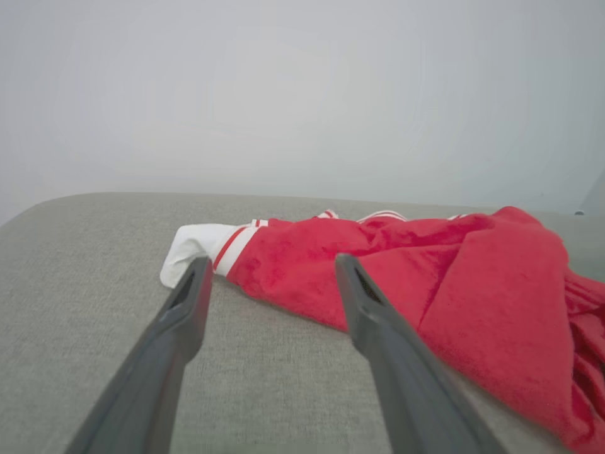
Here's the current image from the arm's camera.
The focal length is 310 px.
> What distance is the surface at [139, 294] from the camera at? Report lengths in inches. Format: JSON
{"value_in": 10.1}
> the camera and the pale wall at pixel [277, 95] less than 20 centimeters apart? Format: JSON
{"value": false}
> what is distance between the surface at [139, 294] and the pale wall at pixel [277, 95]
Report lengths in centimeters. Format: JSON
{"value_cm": 35.0}
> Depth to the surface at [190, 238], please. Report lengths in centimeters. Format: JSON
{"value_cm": 23.7}
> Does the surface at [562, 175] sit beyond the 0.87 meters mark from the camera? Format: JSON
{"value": false}
